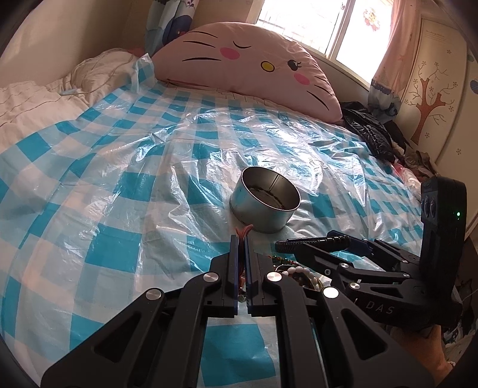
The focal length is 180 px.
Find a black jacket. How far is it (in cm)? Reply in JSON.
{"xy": [370, 131], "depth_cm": 84.3}
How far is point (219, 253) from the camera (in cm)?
20.5
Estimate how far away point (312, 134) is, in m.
0.702
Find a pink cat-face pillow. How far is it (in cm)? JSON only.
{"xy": [248, 65], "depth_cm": 73.2}
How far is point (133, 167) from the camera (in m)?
0.264
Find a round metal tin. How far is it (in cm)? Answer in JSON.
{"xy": [257, 216], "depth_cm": 24.5}
